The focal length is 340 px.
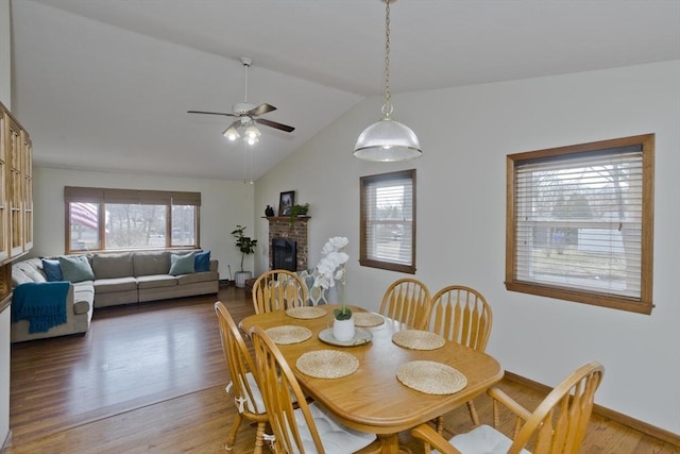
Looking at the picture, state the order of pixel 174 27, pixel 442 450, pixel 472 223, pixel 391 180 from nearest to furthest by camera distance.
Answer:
pixel 442 450 → pixel 174 27 → pixel 472 223 → pixel 391 180

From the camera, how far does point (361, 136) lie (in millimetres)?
1848

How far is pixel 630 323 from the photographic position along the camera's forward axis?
92.3 inches

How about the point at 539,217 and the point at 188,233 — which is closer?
the point at 539,217

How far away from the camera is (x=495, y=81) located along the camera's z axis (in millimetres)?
3004

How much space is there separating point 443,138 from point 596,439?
270cm

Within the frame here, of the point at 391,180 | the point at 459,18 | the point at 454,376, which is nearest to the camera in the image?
the point at 454,376

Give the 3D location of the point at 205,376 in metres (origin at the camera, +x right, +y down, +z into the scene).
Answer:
(-1.22, 1.36, 3.08)

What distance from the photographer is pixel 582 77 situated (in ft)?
8.29

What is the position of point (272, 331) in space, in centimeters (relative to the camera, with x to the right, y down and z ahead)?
(-42, 65, 211)

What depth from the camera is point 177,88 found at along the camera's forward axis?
3.73 meters

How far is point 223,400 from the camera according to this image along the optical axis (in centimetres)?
267

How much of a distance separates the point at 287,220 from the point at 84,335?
3280 millimetres

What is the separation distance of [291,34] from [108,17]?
55.2 inches

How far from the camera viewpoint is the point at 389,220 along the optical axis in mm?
4176

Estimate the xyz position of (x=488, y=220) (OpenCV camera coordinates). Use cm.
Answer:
(136, -6, 312)

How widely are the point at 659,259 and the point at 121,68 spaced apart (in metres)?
4.68

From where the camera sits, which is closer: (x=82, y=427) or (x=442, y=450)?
(x=442, y=450)

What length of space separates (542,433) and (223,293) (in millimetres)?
6120

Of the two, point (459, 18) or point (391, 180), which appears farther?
point (391, 180)

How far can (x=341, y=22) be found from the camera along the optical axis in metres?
2.26

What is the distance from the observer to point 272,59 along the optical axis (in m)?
3.12

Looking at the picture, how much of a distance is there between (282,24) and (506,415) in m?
3.23
